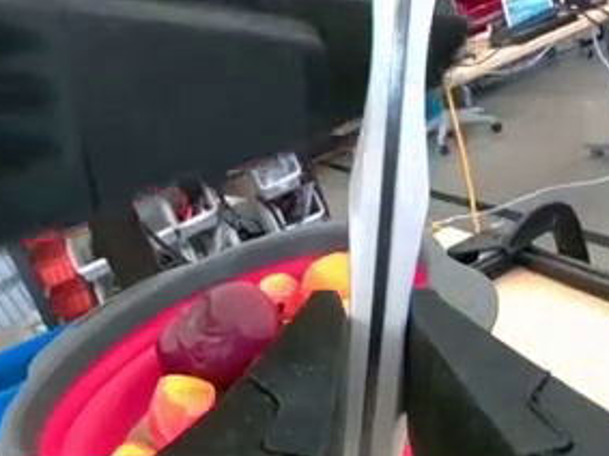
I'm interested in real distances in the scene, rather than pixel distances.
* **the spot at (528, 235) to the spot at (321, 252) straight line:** 448 mm.
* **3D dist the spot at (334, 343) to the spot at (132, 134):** 40 mm.
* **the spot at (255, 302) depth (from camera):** 311 mm.
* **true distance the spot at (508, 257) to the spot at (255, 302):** 509 mm.
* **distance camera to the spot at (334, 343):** 85 mm.
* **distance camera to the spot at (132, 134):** 95 mm.
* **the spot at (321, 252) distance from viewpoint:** 374 mm.
